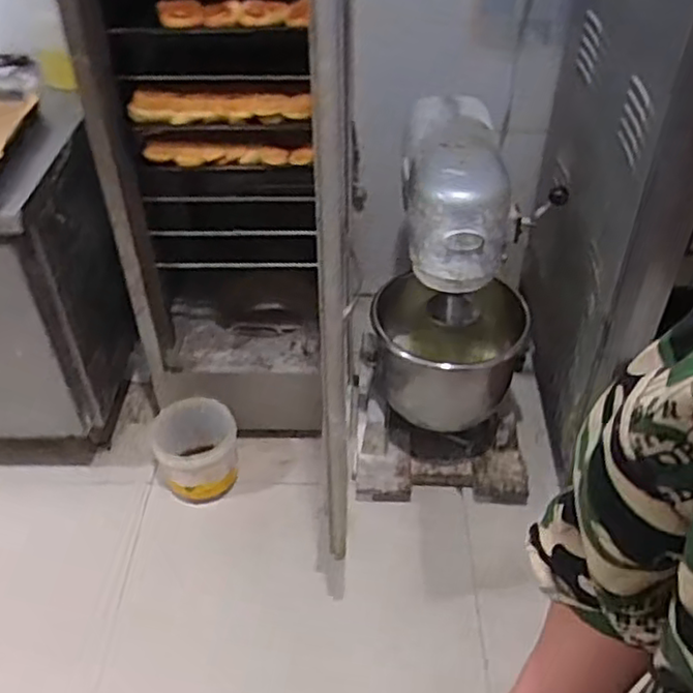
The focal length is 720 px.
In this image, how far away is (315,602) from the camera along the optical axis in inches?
63.66

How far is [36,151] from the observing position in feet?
4.799

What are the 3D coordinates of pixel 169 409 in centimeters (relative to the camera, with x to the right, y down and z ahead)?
(-45.0, 15.9, 181.7)

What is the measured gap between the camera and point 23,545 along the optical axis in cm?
170.7

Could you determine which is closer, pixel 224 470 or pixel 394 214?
pixel 224 470

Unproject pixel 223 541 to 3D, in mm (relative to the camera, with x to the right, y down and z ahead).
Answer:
(-291, 463, 1699)

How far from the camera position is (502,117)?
6.151ft

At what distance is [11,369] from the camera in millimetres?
1593

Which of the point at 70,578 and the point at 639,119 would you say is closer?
the point at 639,119

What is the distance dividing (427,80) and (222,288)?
0.697m

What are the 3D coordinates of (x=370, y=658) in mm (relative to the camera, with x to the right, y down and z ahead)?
(52, 671, 1540)

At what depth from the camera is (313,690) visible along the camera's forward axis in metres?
1.501

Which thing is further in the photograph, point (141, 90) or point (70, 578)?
point (70, 578)

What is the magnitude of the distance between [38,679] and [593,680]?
1301 millimetres

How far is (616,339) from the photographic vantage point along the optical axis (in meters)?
1.434

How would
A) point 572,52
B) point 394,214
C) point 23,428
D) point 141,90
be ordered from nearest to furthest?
point 141,90
point 572,52
point 23,428
point 394,214

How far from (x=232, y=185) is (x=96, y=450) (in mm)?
838

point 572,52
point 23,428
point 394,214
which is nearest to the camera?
point 572,52

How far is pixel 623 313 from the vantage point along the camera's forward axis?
1.412m

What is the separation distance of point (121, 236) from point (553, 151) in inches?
38.99

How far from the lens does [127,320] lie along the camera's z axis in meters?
1.723

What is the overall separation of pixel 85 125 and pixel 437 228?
2.374ft

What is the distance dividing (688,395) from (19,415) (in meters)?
1.682
